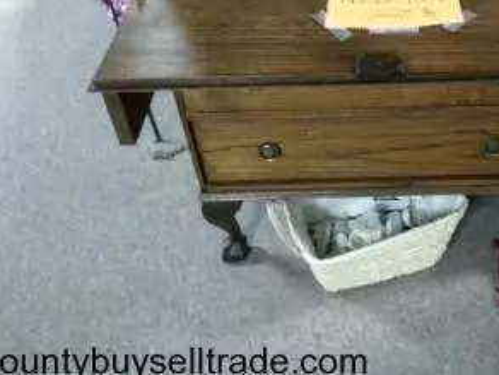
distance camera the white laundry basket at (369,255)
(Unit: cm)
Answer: Relative to the camera, the white laundry basket at (369,255) sits at a depth of 163.2 cm.
